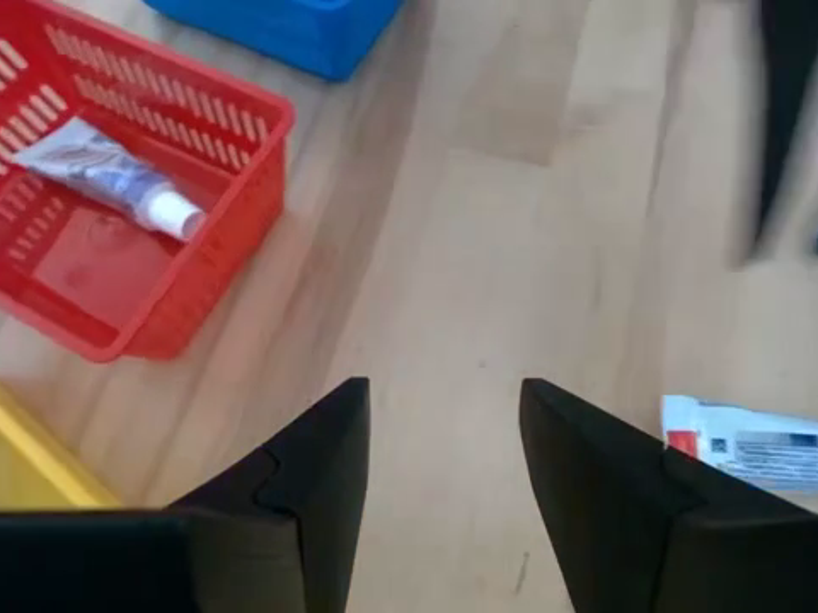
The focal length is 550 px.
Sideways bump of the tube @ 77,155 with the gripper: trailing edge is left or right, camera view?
Right.
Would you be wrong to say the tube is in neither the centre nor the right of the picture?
No.
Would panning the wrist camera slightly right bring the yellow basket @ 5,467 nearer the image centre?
No.
